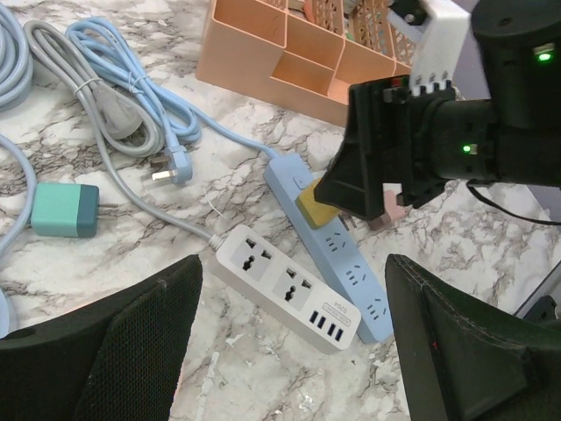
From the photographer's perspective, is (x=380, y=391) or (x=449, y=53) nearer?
(x=449, y=53)

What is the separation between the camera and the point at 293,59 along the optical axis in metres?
0.473

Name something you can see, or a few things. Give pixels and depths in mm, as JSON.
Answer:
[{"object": "white power strip", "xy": [253, 259], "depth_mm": 368}]

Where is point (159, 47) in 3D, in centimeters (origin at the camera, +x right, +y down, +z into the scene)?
(-14.4, -19.6, 47.2)

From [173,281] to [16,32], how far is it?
354mm

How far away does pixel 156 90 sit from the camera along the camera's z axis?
413 millimetres

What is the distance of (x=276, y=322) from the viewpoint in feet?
1.245

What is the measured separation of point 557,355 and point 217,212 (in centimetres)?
37.6

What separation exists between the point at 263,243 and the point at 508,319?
0.305 metres

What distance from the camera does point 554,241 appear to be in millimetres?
632

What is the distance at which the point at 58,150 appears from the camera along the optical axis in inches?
14.64

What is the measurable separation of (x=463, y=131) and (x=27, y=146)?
370mm

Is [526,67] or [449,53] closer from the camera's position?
[526,67]

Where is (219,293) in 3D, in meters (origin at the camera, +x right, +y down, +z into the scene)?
(-0.058, 0.080, 0.371)

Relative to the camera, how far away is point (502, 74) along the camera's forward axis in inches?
7.05

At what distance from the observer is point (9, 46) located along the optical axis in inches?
13.76

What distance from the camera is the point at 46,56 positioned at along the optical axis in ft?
1.205

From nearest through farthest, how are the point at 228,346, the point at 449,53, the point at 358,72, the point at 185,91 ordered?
1. the point at 449,53
2. the point at 228,346
3. the point at 185,91
4. the point at 358,72
